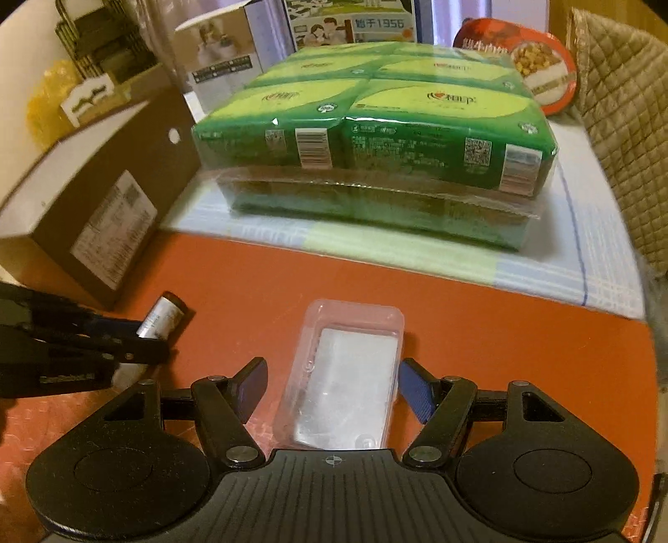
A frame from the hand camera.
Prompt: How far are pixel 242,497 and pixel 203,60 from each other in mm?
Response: 578

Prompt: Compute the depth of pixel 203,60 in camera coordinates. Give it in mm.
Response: 387

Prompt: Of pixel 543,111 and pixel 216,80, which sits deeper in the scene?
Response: pixel 216,80

